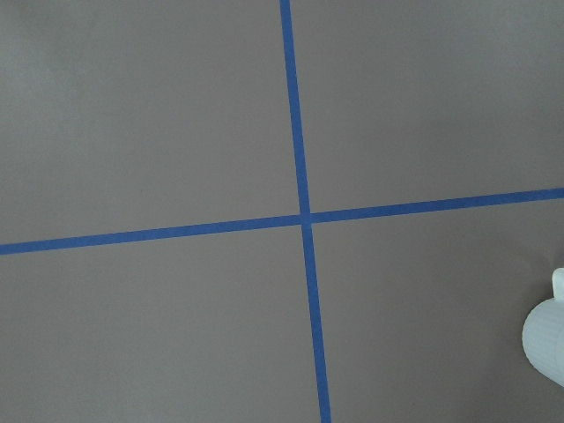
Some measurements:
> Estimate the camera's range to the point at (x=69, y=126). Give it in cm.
40.7 centimetres
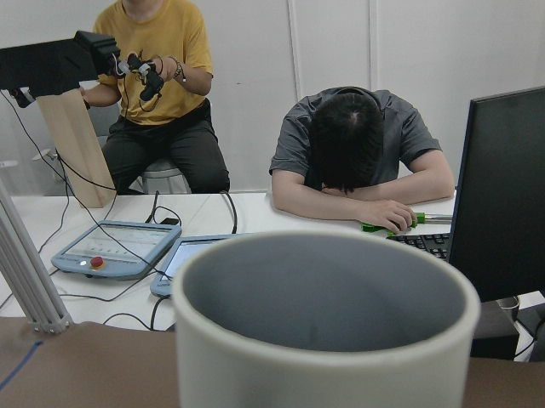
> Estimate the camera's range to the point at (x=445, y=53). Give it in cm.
208.2 centimetres
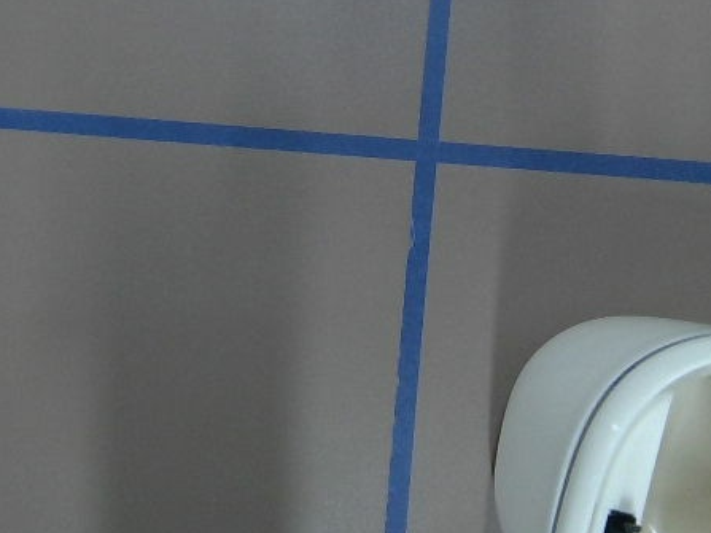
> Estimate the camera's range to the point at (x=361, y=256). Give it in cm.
34.7 centimetres
